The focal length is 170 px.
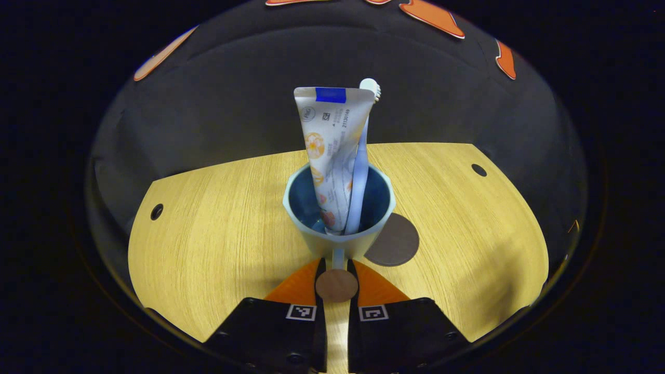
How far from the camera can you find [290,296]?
0.07 metres

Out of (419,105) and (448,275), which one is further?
(419,105)

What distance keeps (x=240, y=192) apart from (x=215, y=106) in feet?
0.60

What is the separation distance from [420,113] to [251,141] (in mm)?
364

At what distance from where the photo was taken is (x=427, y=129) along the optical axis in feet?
1.11

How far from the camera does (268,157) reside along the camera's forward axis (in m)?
0.32

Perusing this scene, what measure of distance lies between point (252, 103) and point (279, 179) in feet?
0.53

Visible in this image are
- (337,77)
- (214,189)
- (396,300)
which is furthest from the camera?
(214,189)

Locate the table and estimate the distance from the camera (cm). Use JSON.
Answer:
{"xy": [219, 217], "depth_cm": 21.8}

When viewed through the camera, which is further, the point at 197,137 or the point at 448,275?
the point at 197,137

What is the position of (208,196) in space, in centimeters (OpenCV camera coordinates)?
(-23.1, 1.3, 24.7)

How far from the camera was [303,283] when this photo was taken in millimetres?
88

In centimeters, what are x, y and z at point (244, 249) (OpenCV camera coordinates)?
(-11.7, 9.0, 18.6)

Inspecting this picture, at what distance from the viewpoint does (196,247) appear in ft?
0.58

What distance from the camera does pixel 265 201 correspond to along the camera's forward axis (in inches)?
9.55

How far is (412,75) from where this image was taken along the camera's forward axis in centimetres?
20.6

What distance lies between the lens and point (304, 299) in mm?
70

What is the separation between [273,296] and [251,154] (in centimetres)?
32.2
